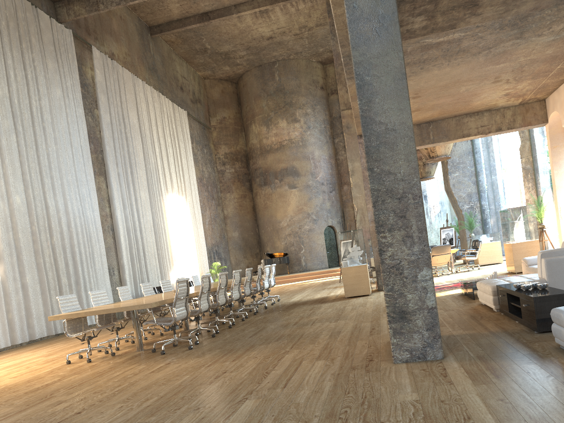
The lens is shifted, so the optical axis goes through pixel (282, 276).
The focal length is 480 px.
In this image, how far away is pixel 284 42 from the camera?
2352 centimetres

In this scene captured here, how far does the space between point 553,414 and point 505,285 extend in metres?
3.72

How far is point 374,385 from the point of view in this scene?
3790 millimetres

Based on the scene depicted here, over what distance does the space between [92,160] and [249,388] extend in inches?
500

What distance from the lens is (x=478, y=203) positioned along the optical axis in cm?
1742

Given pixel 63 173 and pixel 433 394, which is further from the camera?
pixel 63 173

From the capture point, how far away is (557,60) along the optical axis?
27.7 feet

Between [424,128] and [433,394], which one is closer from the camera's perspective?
[433,394]

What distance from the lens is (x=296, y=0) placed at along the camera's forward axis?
1914 centimetres

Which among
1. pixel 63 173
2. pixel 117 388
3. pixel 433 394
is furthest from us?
pixel 63 173

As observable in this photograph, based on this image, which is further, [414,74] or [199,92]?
[199,92]

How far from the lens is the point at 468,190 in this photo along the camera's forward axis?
687 inches

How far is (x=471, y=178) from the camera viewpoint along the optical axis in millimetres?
17425

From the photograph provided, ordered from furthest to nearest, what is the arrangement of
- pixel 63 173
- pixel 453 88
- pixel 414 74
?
pixel 63 173 → pixel 453 88 → pixel 414 74

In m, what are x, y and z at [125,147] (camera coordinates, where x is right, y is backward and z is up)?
(-5.32, -16.48, 4.41)

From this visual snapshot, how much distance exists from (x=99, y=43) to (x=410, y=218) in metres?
15.6

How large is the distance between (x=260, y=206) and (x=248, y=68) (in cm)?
737

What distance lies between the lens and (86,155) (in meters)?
14.3

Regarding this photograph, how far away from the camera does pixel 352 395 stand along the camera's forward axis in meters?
3.61

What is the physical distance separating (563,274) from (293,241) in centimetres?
2003

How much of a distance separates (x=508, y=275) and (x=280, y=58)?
20.6 metres

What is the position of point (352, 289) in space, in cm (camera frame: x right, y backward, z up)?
(163, -1117, -29)

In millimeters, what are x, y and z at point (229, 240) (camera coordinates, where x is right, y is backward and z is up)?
(-2894, -26910, 2031)
